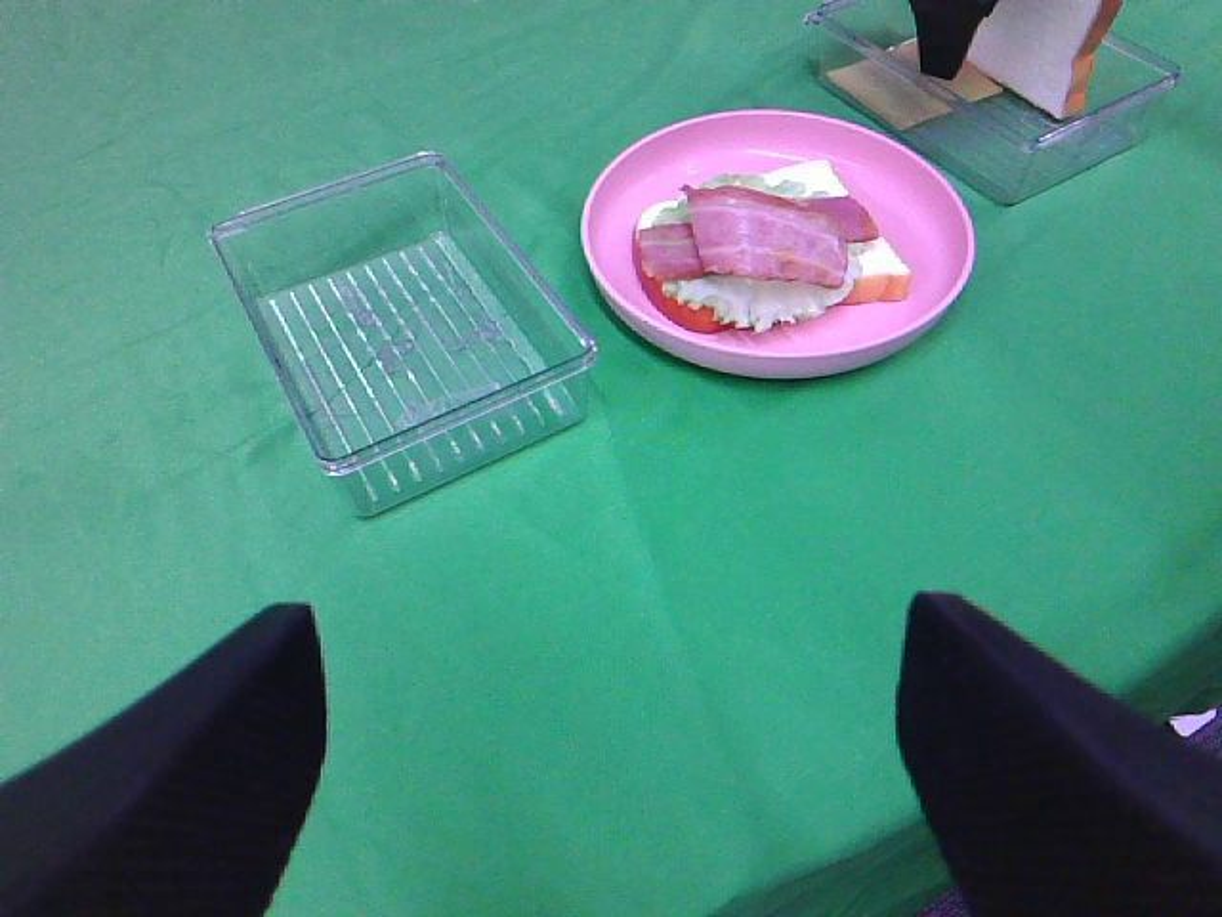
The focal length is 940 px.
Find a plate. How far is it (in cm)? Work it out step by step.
Location: (919, 211)
Edges: (583, 243), (974, 243)
Size in the image = 974 − 583 = 391 px
Physical size ≈ 20.8 cm
Depth = focal length × physical size / size in the image = 940 × 20.8 / 391 = 50.0 cm
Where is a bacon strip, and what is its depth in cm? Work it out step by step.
Location: (753, 234)
Edges: (691, 225), (845, 243)
Size in the image = √((845 − 691)² + (243 − 225)²) = 155 px
Physical size ≈ 8.0 cm
Depth = focal length × physical size / size in the image = 940 × 8.0 / 155 = 48.5 cm
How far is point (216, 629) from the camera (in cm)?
39.7
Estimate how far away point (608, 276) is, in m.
0.51
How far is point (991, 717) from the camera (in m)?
0.10
